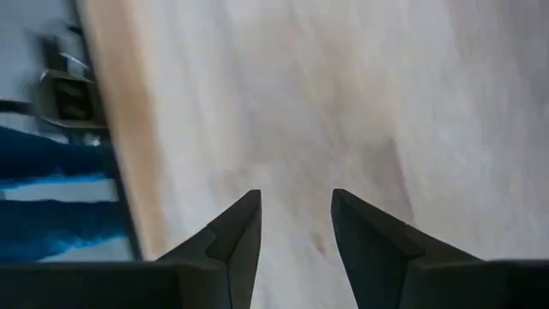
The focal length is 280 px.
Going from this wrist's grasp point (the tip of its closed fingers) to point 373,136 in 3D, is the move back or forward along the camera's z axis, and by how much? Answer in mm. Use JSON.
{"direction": "forward", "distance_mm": 71}

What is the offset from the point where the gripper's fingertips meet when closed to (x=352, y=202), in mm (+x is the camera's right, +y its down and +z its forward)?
(16, -3, -18)

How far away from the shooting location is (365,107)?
181 mm

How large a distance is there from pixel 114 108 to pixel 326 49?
0.196m

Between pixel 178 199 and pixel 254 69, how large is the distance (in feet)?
0.410

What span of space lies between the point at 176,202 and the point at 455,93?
218mm

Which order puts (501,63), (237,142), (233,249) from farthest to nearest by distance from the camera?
(237,142) → (501,63) → (233,249)

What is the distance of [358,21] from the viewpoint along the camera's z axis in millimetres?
178

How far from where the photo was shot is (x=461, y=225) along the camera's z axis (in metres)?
0.167

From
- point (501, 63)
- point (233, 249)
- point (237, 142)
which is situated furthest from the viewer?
point (237, 142)

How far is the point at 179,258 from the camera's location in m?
0.056

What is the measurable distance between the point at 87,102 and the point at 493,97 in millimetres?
291

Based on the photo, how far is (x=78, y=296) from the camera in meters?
0.035

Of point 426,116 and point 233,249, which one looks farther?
point 426,116

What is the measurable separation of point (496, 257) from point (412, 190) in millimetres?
59

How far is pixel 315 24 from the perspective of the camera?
0.188 metres

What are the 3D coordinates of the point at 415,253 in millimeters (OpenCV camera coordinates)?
(31, 21, 60)

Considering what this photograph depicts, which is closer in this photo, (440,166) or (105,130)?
(440,166)

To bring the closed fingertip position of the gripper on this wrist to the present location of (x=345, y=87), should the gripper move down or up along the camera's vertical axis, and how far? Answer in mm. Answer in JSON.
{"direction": "up", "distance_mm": 63}

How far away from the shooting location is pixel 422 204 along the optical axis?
0.173 meters

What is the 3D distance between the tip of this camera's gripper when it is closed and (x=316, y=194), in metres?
0.089

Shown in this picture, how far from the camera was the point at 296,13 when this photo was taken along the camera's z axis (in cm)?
19.1

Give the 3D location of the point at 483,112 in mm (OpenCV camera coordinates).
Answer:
(122, -25, 159)

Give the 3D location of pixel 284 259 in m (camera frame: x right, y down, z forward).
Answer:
(0.009, 0.077, 0.208)

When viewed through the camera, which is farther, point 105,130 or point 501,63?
point 105,130

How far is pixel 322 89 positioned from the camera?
189mm

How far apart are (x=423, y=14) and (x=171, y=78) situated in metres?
0.187
